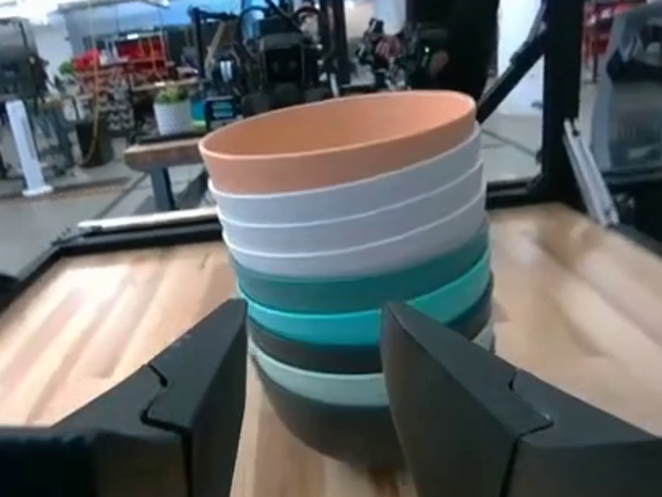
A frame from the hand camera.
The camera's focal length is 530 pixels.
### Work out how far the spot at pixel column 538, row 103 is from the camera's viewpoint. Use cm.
The camera is separated from the spot at pixel column 538, row 103 by 75.7 cm.

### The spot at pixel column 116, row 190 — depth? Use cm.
The camera sees the spot at pixel column 116, row 190 at a depth of 493.6 cm.

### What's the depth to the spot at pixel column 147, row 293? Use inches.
Measured from the camera, the spot at pixel column 147, row 293 is 24.3 in away.

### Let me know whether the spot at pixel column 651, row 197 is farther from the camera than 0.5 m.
yes

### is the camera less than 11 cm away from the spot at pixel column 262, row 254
no

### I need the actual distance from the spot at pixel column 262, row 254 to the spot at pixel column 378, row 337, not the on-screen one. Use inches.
A straight line from the spot at pixel column 262, row 254 to the spot at pixel column 378, row 337 would be 2.7 in long.

